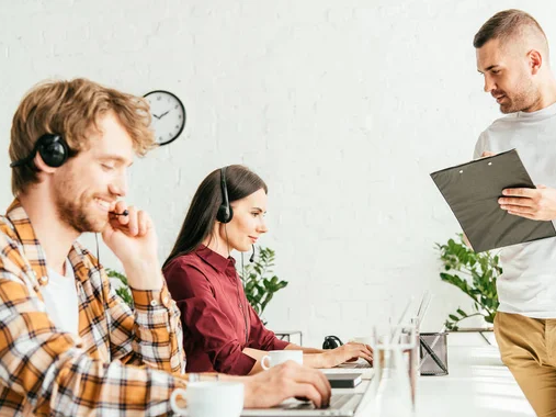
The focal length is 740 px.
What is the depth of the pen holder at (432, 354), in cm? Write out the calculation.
Endpoints: (433, 332), (434, 375)
Actual span ≈ 9.7 cm
Apparent span = √((434 - 433)² + (375 - 332)²) = 43 px
Distance from the camera = focal length · actual span / apparent span = 740 · 9.7 / 43 = 166.9 cm
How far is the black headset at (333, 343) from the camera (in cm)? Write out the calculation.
Endpoints: (322, 344), (343, 343)
Actual span ≈ 6.6 cm
Apparent span = √((343 - 322)² + (344 - 343)²) = 21 px
Distance from the camera = focal length · actual span / apparent span = 740 · 6.6 / 21 = 232.6 cm
